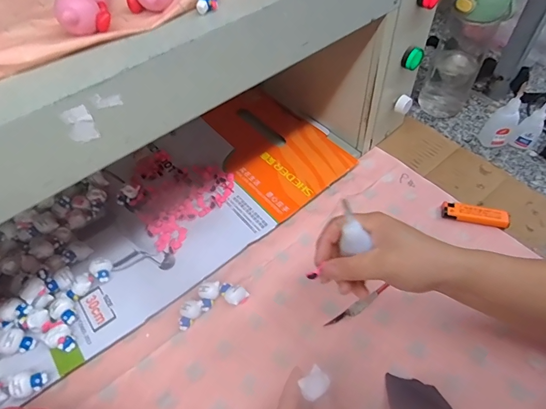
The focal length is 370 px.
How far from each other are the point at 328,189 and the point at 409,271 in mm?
242

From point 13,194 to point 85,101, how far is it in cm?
7.3

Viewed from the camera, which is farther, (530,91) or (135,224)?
(530,91)

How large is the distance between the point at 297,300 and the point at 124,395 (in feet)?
0.68

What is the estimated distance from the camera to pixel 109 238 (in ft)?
1.59

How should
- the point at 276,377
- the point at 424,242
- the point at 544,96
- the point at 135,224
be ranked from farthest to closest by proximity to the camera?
the point at 544,96 > the point at 135,224 > the point at 276,377 > the point at 424,242

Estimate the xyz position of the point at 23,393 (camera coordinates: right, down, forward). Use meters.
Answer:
(-0.240, 0.182, 0.351)

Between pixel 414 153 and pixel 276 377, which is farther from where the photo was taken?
pixel 414 153

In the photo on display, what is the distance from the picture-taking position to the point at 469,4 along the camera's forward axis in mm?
478

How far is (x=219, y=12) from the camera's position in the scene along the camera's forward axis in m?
0.29

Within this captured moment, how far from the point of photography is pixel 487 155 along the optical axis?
564 mm

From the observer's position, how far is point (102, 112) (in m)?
0.24

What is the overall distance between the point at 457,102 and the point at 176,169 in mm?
496

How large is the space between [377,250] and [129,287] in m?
0.30

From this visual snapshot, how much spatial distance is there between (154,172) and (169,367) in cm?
28.1

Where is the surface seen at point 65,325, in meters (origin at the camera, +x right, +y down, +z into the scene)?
(-0.225, 0.131, 0.397)

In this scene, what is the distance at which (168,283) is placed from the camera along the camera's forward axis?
1.439 ft

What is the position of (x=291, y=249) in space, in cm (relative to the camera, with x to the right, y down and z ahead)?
(2.4, 5.6, 46.0)

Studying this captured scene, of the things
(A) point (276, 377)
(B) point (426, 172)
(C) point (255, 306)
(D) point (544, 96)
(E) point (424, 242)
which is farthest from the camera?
(D) point (544, 96)

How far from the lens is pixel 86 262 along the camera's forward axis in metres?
0.47

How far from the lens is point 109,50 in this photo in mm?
258

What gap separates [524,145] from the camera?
0.56 m

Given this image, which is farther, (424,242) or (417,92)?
(417,92)
